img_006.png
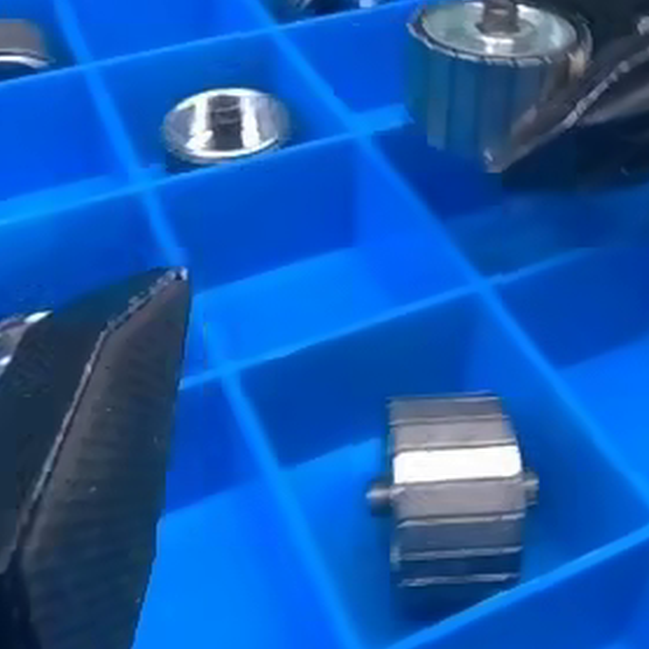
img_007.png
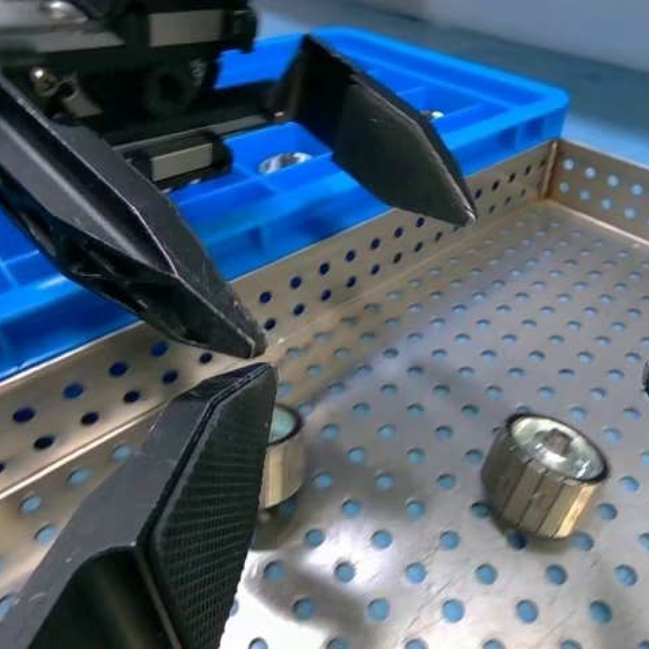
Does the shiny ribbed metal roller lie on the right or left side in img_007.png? right
